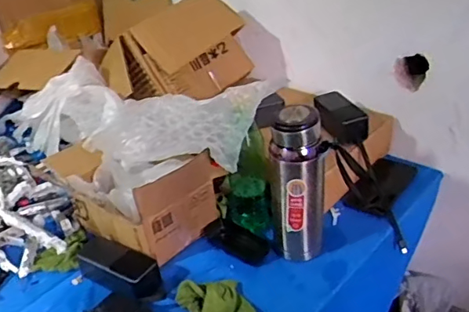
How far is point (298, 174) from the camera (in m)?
0.710
